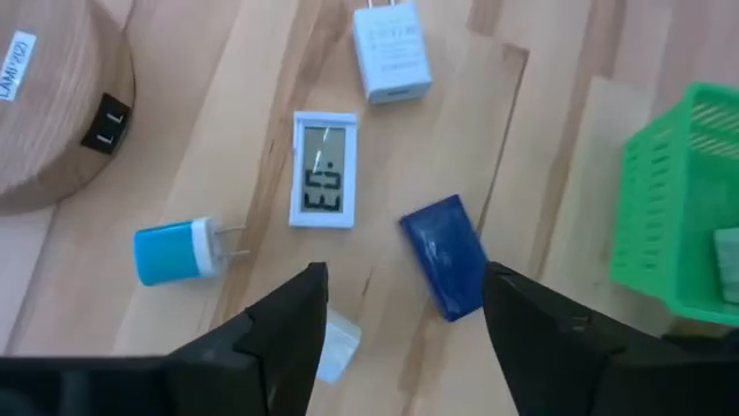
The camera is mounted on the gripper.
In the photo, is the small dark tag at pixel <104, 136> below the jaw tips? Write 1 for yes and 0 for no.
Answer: 0
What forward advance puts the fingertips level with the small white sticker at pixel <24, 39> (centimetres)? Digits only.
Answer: 9
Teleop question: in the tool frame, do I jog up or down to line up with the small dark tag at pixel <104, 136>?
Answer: up
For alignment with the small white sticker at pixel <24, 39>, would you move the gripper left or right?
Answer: left
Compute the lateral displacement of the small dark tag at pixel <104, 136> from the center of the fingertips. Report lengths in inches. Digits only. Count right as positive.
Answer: -6
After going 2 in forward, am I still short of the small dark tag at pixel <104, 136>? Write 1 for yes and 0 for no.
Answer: 1
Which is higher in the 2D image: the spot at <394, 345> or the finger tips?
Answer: the finger tips
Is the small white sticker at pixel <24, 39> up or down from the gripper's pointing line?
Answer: up
